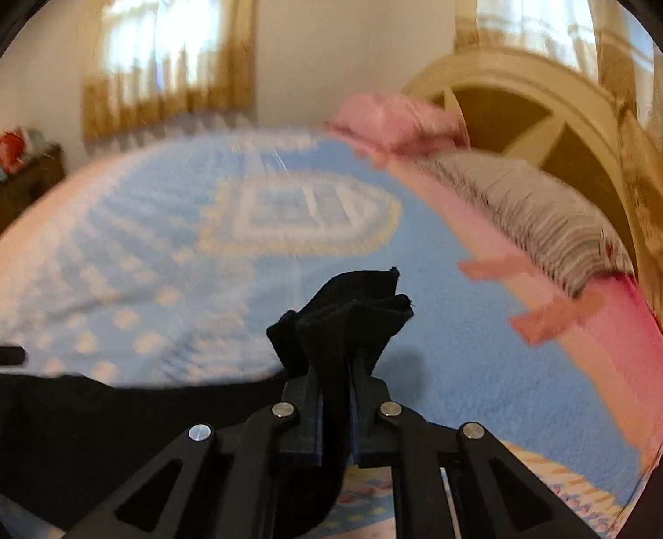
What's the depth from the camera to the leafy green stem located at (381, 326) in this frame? I can't spot any leafy green stem.
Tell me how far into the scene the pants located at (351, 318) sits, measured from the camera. 0.117m
